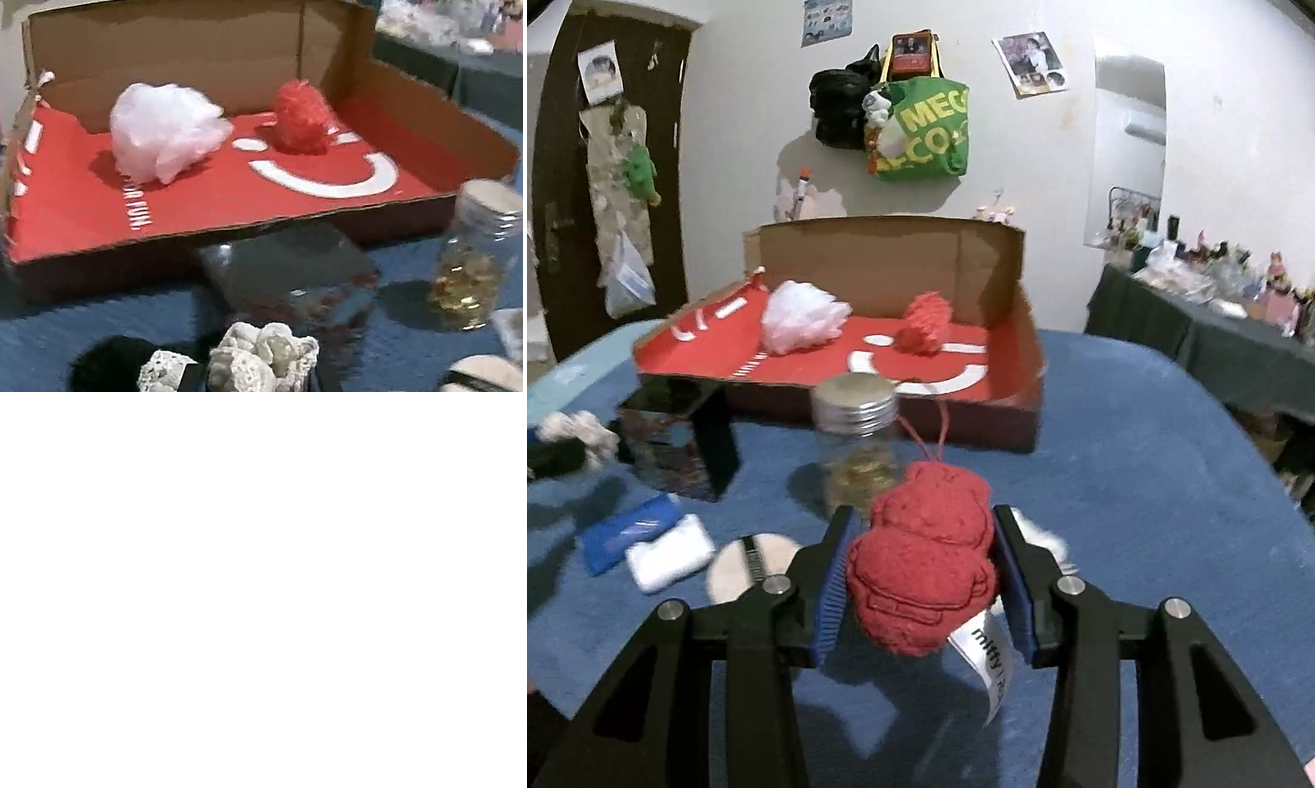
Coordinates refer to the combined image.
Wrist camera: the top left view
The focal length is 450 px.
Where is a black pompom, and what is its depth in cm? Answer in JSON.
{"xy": [105, 374], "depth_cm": 17.2}
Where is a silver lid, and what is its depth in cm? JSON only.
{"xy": [496, 197], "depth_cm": 21.0}
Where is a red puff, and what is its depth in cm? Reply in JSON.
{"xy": [303, 116], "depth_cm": 39.6}
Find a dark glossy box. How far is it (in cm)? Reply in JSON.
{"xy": [297, 280], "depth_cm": 16.6}
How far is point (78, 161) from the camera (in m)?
0.36
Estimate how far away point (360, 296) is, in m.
0.18
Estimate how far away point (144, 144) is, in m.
0.32
